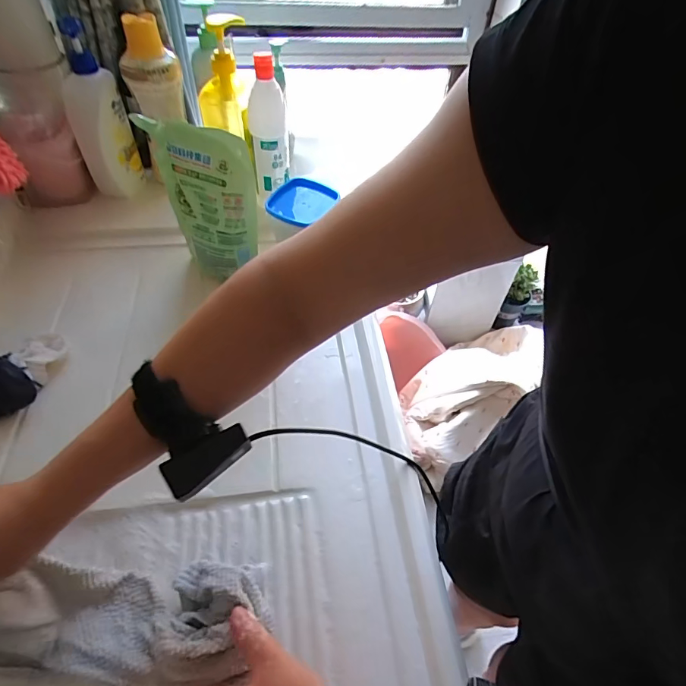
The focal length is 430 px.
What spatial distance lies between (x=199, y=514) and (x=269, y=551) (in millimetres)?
84

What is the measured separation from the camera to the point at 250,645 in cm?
31.9

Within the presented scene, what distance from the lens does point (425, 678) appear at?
0.363 m

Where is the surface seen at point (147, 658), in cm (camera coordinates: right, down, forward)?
(-16.5, 26.6, 36.2)

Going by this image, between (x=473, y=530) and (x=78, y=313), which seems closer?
(x=473, y=530)

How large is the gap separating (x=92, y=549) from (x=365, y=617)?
276 mm

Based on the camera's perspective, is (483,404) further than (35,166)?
Yes

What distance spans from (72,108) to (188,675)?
73.9 centimetres

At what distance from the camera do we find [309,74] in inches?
39.21

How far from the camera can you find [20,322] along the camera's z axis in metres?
0.660

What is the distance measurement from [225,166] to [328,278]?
298mm

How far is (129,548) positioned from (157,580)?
4.6cm

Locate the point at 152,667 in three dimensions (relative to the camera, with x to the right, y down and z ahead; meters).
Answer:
(-0.157, 0.269, 0.355)

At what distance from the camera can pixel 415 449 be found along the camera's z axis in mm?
1337

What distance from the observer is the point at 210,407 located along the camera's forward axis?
1.139ft

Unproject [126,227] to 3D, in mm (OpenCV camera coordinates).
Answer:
(-360, -192, 713)

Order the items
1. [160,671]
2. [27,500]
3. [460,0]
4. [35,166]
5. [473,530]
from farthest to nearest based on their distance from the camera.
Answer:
[460,0]
[35,166]
[473,530]
[160,671]
[27,500]

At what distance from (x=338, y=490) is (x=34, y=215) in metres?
0.663

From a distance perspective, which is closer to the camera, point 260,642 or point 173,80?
point 260,642

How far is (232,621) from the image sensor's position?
346mm

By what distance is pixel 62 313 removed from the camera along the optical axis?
26.86 inches

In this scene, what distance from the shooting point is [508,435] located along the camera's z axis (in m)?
0.473

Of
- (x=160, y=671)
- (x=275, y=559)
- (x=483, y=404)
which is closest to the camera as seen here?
(x=160, y=671)
